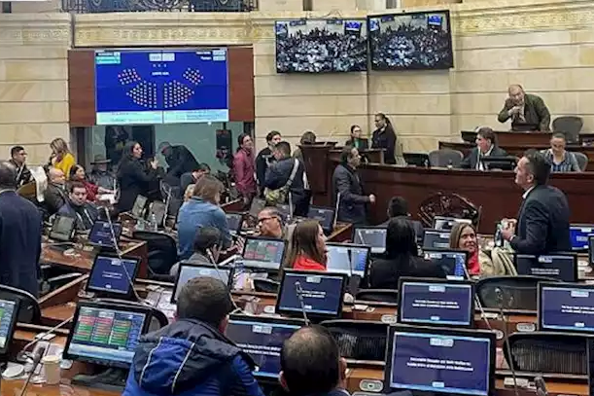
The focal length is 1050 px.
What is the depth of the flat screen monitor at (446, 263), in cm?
702.7
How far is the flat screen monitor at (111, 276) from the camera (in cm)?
659.8
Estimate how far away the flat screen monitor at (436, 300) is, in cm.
533.2
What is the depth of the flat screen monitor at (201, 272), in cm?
627.7
